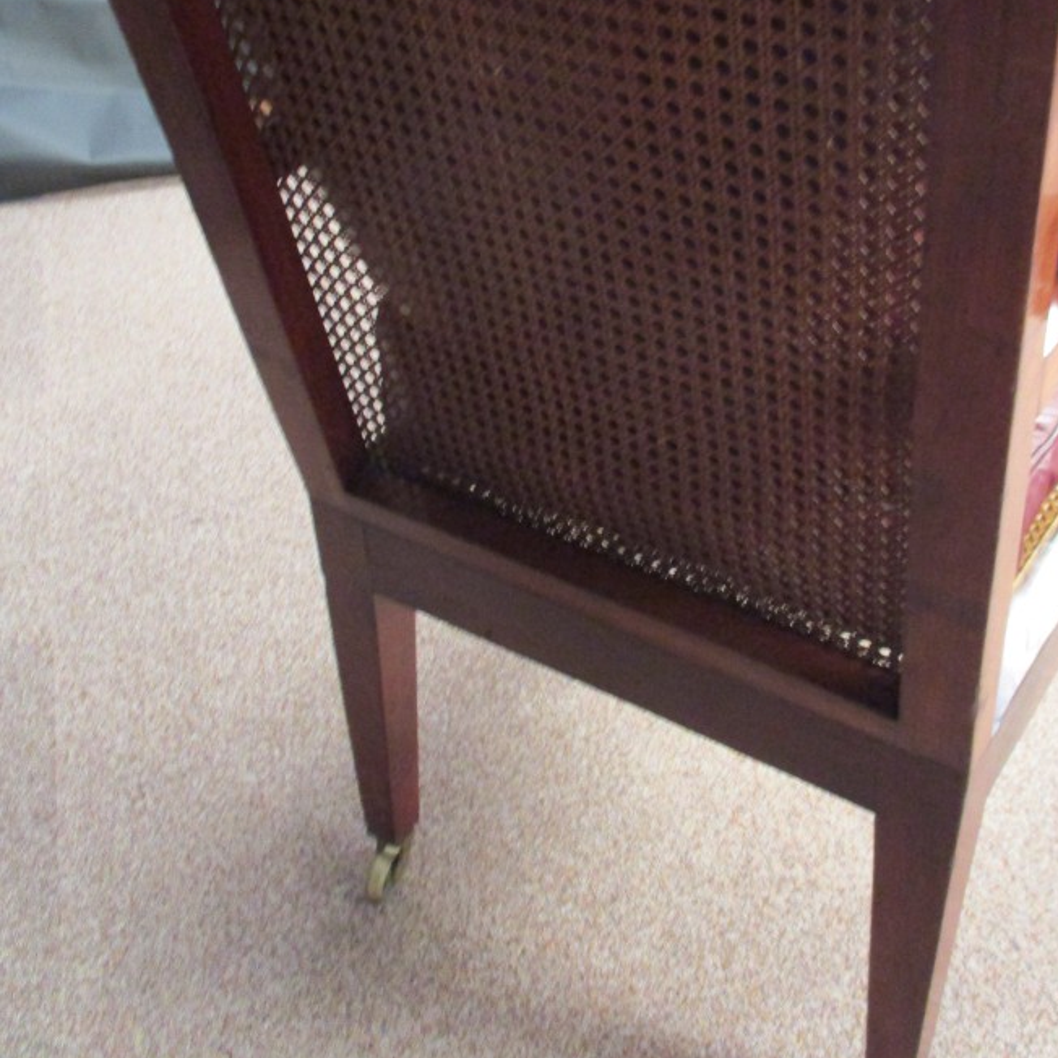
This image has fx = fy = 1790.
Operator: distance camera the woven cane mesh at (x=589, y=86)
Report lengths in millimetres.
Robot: The camera is 1004mm from the woven cane mesh at (x=589, y=86).
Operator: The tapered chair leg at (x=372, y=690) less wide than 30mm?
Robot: No.
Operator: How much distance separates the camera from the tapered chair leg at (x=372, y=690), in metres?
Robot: 1.492m or so.
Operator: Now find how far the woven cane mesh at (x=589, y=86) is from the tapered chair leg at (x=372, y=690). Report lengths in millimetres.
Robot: 680mm or so.
